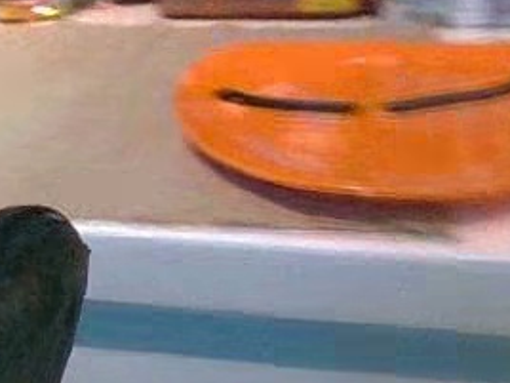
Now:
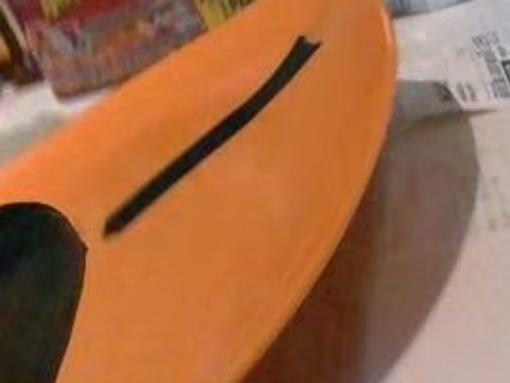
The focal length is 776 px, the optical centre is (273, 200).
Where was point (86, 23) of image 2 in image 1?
out of view
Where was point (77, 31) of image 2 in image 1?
out of view
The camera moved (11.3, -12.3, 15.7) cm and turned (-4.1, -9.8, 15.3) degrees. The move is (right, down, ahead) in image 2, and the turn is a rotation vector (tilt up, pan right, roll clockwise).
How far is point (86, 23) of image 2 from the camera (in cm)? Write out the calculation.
Match in image 1: out of view, so can't triangulate
Estimated depth ≈ 46.8 cm
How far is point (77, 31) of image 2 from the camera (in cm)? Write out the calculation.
Match in image 1: out of view, so can't triangulate
Estimated depth ≈ 47.2 cm
